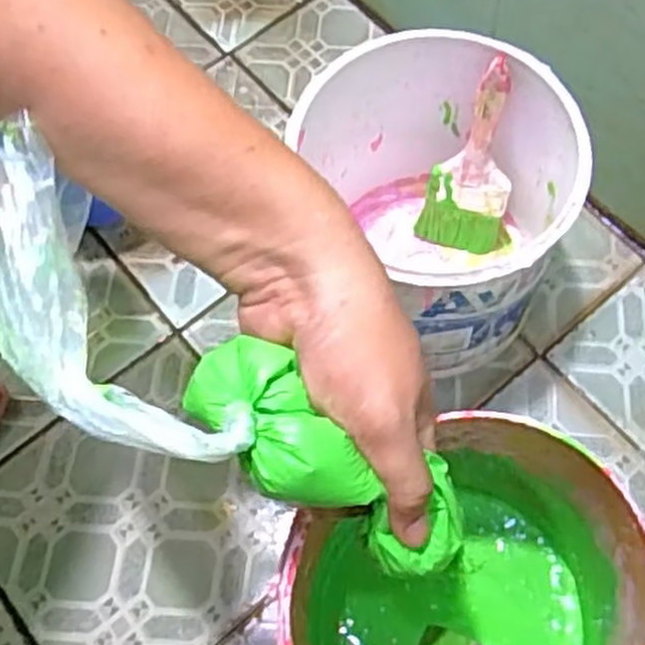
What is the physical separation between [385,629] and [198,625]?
0.422 feet

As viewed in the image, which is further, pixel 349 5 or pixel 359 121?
pixel 349 5

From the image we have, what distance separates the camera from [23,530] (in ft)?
1.98

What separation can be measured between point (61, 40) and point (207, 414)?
0.482 ft

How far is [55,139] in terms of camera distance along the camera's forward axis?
30.4 centimetres

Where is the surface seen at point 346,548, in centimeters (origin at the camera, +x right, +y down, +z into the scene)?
(1.7, 15.5, 56.6)

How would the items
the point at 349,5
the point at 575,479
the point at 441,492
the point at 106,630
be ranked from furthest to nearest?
1. the point at 349,5
2. the point at 106,630
3. the point at 575,479
4. the point at 441,492

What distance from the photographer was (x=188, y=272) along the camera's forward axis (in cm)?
68.3

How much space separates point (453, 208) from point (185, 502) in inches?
11.85

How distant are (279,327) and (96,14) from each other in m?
0.13

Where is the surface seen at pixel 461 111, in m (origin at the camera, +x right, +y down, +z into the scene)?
(0.104, -0.158, 0.589)

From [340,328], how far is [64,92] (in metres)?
0.13

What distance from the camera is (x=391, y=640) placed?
0.54 metres

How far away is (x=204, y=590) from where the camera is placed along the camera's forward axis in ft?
1.89

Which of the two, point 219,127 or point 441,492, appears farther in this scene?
point 441,492

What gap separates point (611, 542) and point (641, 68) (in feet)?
1.05

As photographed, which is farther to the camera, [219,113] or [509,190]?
[509,190]

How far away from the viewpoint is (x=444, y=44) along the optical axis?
0.52 meters

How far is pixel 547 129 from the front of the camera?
0.54 m

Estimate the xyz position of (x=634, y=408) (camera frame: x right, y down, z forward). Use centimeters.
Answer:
(23.7, 6.5, 60.4)

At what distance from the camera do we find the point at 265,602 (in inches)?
22.47

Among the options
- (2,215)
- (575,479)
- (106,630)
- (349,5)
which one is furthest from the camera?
(349,5)

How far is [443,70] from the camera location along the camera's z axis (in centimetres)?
55.4
